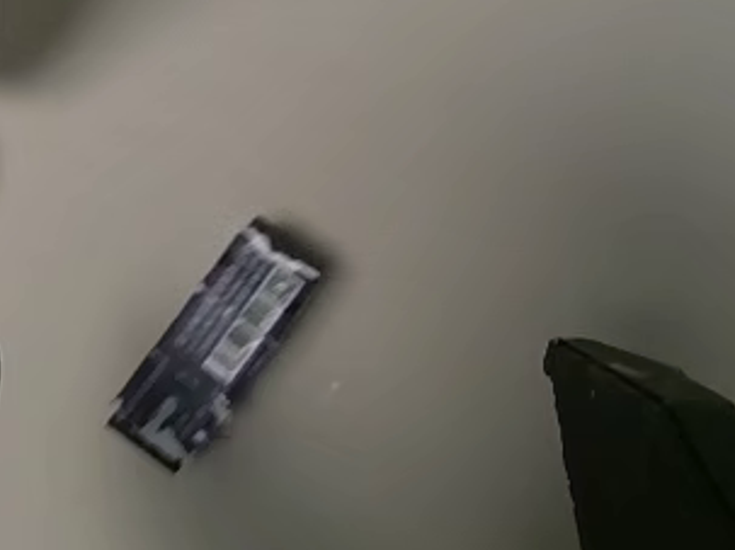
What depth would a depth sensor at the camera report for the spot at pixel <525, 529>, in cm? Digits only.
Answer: 16.8
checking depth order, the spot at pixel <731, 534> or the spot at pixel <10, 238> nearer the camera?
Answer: spot at pixel <731, 534>
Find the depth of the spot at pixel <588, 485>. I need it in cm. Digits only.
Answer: 11.8
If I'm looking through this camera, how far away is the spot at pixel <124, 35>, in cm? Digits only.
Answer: 17.2
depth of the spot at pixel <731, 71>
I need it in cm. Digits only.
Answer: 17.7
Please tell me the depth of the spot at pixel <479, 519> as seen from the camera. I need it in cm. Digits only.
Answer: 16.7
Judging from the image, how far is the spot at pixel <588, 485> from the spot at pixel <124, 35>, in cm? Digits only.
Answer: 11.2
